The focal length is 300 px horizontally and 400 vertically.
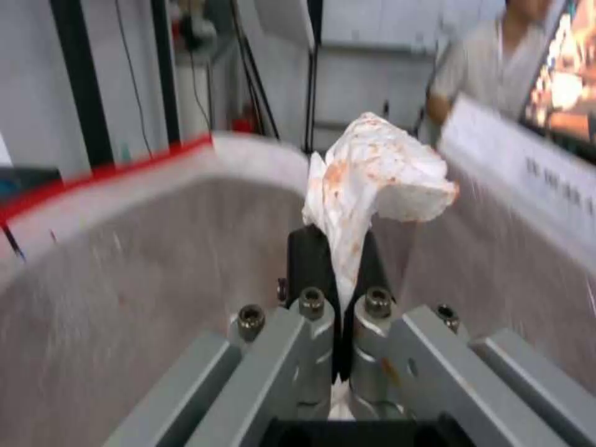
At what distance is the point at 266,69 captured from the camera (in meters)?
3.023

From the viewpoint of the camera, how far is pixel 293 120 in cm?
327.3

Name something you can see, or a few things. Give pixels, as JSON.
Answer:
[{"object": "white tissue wad", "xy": [379, 167]}]

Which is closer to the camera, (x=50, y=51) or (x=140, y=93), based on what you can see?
(x=50, y=51)

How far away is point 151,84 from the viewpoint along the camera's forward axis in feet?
3.754

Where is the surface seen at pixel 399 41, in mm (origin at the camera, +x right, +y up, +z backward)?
(981, 1334, -2891)

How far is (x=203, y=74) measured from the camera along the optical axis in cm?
166.5

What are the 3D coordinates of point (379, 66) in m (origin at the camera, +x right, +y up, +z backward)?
(0.850, 1.249, -3.151)

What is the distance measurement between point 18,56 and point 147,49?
540 millimetres

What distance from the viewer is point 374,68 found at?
315.8 centimetres

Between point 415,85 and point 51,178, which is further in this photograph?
point 415,85

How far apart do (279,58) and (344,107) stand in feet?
2.677

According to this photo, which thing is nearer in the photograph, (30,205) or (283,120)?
(30,205)

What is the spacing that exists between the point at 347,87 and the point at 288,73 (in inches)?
25.60

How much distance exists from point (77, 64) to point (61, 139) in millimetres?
168

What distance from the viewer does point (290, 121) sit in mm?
3277

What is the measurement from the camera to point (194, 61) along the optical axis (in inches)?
65.72

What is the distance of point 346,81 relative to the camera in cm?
318.9
